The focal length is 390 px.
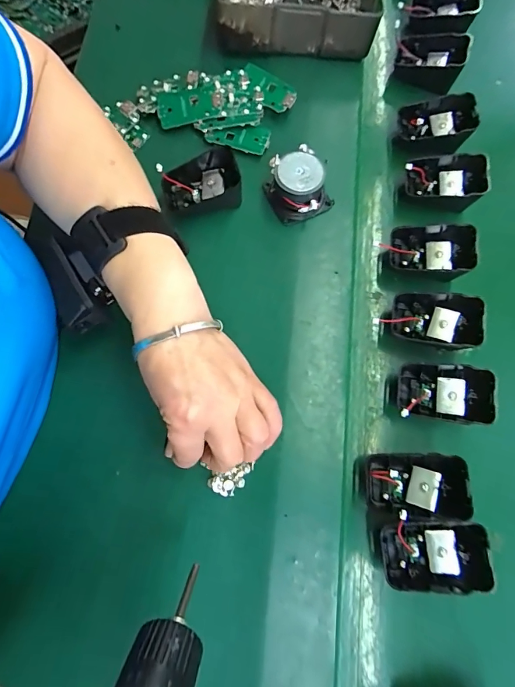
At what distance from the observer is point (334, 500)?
0.298 m

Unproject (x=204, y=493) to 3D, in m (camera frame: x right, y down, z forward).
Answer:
(-0.041, 0.114, 0.297)

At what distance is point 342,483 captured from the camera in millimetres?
303

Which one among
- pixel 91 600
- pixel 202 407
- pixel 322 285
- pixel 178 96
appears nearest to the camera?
pixel 202 407

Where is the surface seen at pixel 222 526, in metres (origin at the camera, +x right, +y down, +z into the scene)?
(-0.026, 0.137, 0.293)

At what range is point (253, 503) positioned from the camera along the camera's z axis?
0.294 m

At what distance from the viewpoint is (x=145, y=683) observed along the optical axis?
0.164 meters

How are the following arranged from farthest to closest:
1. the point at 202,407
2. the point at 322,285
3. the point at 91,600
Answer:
the point at 322,285, the point at 91,600, the point at 202,407

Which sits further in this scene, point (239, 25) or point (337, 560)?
point (239, 25)

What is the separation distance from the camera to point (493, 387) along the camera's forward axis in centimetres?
29.3

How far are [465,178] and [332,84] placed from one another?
0.576 ft

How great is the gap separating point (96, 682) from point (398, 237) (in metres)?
0.397

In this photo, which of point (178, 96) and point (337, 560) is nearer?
point (337, 560)

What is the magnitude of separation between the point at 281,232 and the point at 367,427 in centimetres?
18.7

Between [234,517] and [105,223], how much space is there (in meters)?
0.227

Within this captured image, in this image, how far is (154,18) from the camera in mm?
519

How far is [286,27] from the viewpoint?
0.388m

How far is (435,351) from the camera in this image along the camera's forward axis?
338 mm

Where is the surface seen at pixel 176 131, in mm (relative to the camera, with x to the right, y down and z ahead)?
(-80, -210, 388)

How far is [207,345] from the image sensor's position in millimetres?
259

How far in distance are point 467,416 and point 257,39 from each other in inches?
16.06

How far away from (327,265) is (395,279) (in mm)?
66
